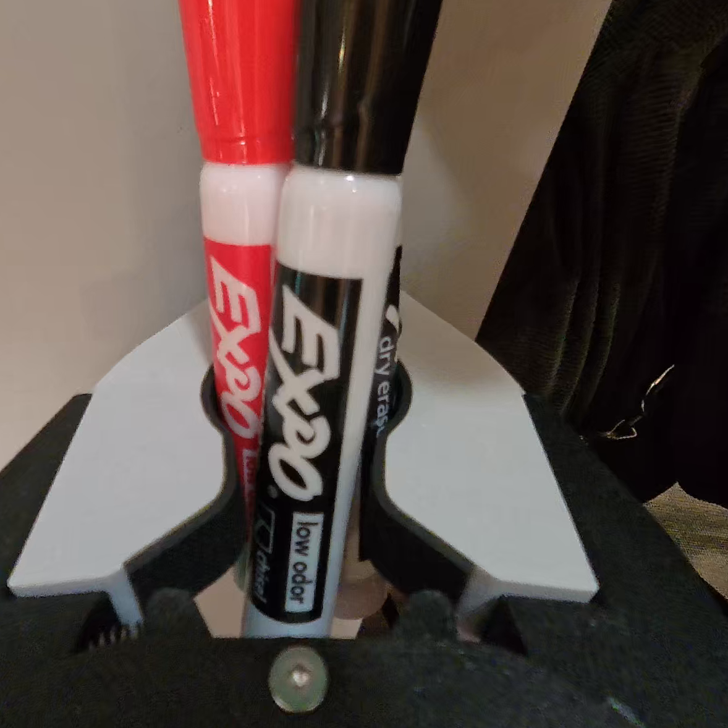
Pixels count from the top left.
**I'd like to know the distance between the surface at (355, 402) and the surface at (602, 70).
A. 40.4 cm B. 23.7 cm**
B

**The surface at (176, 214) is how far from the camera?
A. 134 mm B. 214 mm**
A

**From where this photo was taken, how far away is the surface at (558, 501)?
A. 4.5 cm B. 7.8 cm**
B

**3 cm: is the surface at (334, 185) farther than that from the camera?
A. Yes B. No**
A

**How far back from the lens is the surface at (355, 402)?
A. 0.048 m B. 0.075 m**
B

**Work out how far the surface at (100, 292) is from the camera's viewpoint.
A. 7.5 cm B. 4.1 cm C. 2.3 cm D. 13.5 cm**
D

